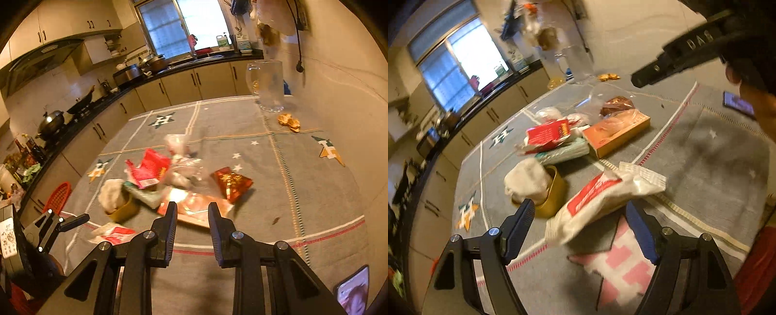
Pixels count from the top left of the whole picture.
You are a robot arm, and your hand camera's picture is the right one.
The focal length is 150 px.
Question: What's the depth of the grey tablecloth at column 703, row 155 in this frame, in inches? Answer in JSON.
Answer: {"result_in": 5.8}

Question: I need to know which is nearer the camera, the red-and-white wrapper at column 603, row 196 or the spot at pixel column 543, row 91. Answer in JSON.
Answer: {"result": "red-and-white wrapper at column 603, row 196"}

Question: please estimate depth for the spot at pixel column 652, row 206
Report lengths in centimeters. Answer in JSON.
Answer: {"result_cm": 13.9}

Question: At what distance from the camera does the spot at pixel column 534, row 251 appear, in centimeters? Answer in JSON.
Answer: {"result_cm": 14.9}

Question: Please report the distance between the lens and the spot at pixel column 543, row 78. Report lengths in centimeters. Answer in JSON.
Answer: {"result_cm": 135.3}

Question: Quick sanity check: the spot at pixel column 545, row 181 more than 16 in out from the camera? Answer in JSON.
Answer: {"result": false}

